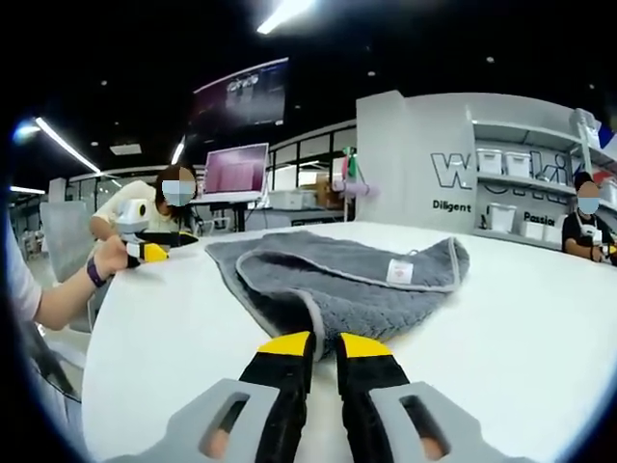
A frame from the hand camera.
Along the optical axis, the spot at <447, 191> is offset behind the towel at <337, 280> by 1973 mm.
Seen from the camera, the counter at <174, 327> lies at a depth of 148 mm.
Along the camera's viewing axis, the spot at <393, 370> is 70 mm out.
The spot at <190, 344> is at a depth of 132 mm.
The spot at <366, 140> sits 2671 mm from the camera.
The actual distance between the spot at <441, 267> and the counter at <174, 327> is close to 339 mm.
